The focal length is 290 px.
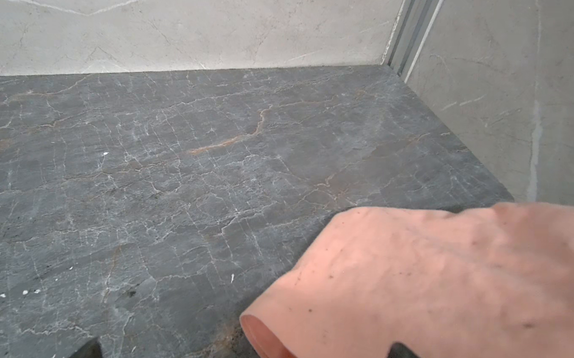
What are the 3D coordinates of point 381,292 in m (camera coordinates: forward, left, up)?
(0.161, -0.050, -0.058)

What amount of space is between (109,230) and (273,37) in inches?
13.37

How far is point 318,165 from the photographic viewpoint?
28.4 centimetres

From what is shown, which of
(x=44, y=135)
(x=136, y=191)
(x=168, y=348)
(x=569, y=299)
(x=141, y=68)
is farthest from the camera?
(x=141, y=68)

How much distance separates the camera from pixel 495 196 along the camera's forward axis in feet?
0.94

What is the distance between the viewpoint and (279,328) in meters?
0.16

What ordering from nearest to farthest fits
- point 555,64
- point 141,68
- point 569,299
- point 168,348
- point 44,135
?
point 569,299 < point 168,348 < point 44,135 < point 555,64 < point 141,68

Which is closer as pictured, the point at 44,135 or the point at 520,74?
the point at 44,135

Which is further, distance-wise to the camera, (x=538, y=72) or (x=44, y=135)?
(x=538, y=72)

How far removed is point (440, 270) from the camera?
16.0 centimetres

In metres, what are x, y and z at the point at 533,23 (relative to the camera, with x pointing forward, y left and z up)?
(0.330, -0.241, 0.144)

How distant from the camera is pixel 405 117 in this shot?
361 millimetres

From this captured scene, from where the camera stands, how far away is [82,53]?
0.36m

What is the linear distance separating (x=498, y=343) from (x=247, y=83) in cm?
34.1

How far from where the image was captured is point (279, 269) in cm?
20.3

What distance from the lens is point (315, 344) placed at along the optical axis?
0.15 m

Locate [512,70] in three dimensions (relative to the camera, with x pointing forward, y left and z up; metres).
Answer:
(0.351, -0.237, 0.108)

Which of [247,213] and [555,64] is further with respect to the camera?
[555,64]

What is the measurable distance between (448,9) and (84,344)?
0.52 metres

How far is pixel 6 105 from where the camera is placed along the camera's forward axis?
0.28m

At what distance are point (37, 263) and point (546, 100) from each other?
469 millimetres

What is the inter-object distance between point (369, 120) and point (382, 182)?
0.315 feet

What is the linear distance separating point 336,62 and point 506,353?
1.423ft
